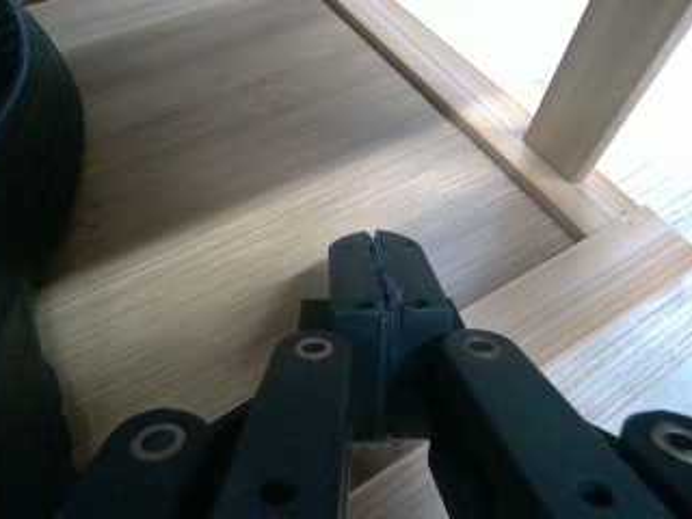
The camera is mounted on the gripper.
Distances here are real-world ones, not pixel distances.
Between the point at [167, 76] and the point at [591, 31], what's the distance?
approximately 0.127 m
please estimate depth for the point at [238, 331]
approximately 0.109 m
Let me know the depth of the point at [284, 318].
approximately 0.111 m
depth from camera for the point at [167, 76]
approximately 0.157 m
The point at [591, 31] is less than 0.25 m from camera, true?
yes
Distance between the point at [552, 189] and the point at [284, 318] please
approximately 0.081 m
Tell me the distance from the viewpoint to the point at [552, 189].
approximately 0.131 m
Estimate how far from the lens the point at [316, 225] is.
approximately 0.126 m
